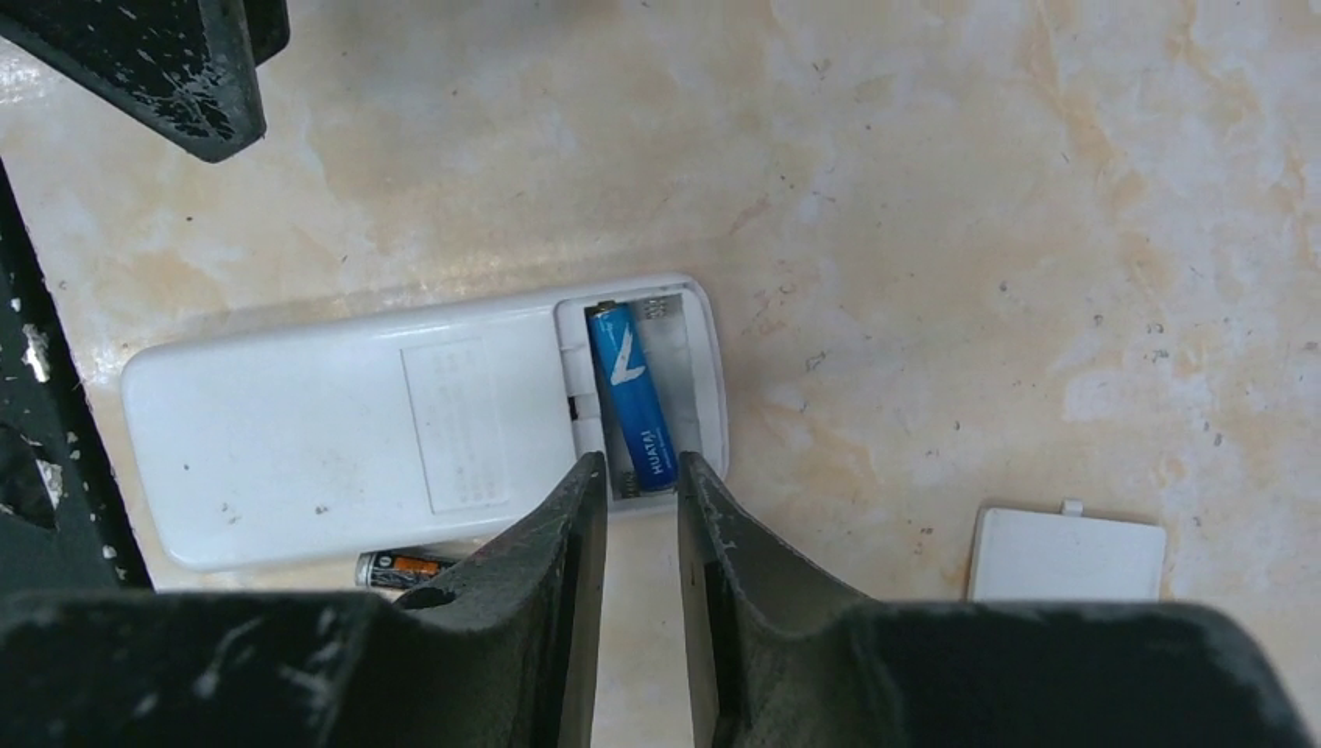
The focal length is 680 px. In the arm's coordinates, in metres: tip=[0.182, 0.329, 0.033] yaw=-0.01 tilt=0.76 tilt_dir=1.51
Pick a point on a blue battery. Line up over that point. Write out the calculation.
Blue battery: pixel (620, 359)
Where the gripper would land: (642, 463)
Gap right in the image ≈ -0.005 m
Gap up in the image ≈ 0.024 m
Image right, in the arm's axes = (cos(yaw), sin(yaw)) = (cos(-0.01), sin(-0.01)) = (1.000, -0.010)
Image up, in the arm's axes = (-sin(yaw), cos(yaw)) = (0.010, 1.000)
Move = gap right · image right + gap up · image up = -0.005 · (1.000, -0.010) + 0.024 · (0.010, 1.000) = (-0.005, 0.024) m
Target = tip + move = (0.182, 0.329) + (-0.005, 0.024) = (0.177, 0.353) m
Length of the move = √((-0.005)² + 0.024²) = 0.025 m
Lined up to begin with (within 0.02 m)? 0.025 ≥ 0.02, so no
